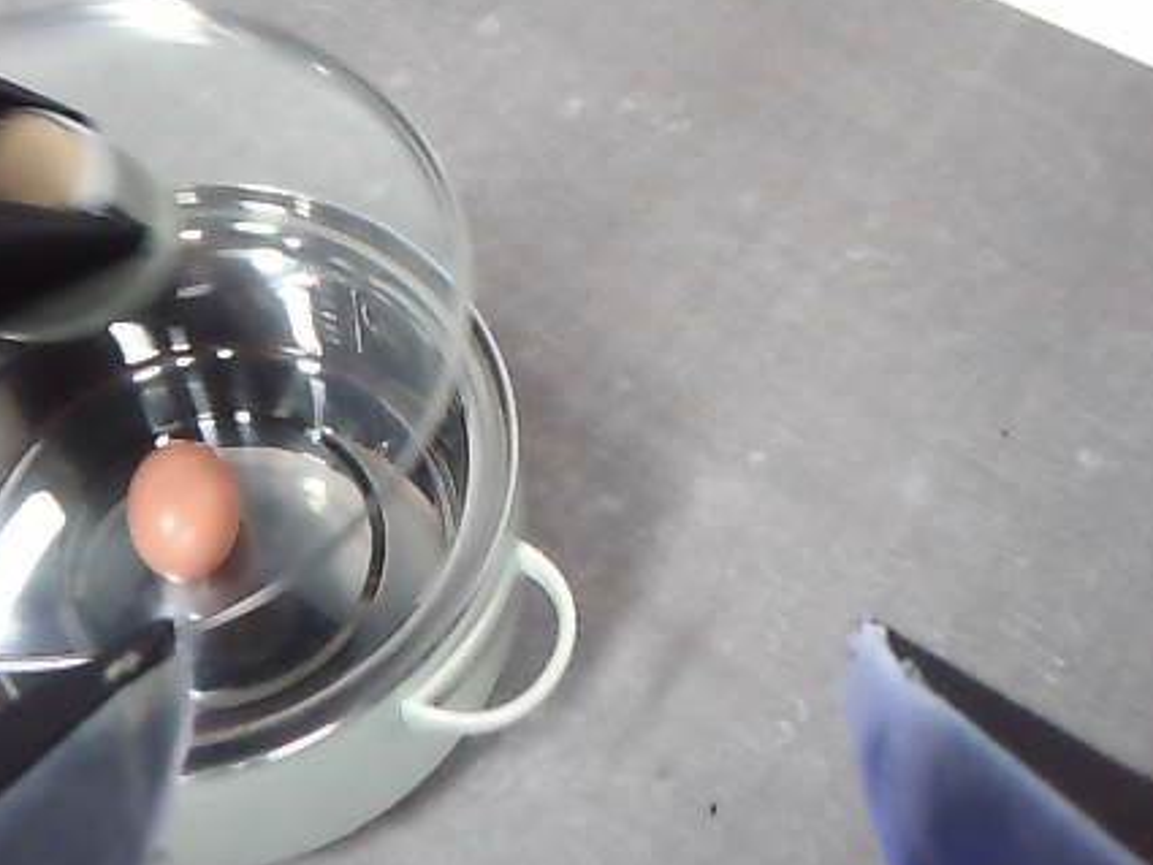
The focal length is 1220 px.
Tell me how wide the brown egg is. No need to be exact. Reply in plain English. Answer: Best guess: 41 mm.
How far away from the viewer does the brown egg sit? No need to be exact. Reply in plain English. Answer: Approximately 459 mm.
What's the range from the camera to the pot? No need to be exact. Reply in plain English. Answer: Around 411 mm.
